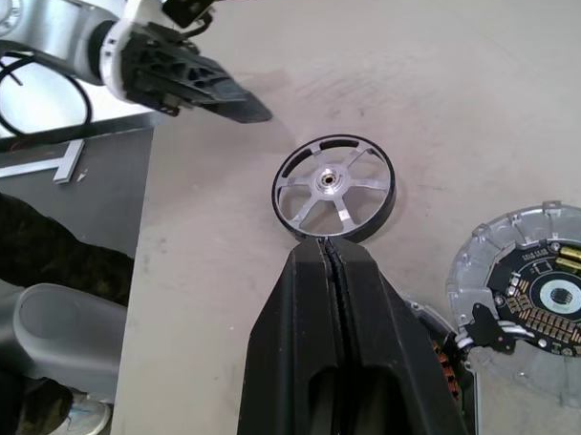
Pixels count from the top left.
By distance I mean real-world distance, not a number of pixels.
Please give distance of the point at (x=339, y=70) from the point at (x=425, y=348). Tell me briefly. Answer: Approximately 37.3 cm.
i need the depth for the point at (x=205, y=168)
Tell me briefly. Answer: Around 31.3 cm.
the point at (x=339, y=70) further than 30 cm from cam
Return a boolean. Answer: true
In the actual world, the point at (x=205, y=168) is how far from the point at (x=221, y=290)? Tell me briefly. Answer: Somewhere around 12.0 cm.
